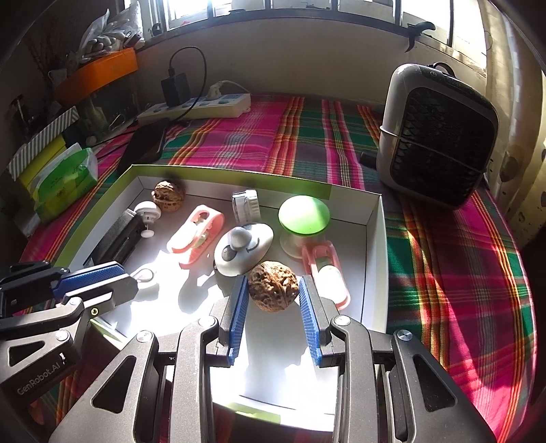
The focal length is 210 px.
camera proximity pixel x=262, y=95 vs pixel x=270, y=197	Pixel x=270, y=197
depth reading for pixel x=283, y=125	11.4 inches
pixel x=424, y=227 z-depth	6.3 inches
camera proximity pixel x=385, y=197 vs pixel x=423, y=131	Pixel x=423, y=131
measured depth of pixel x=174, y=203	6.8 inches
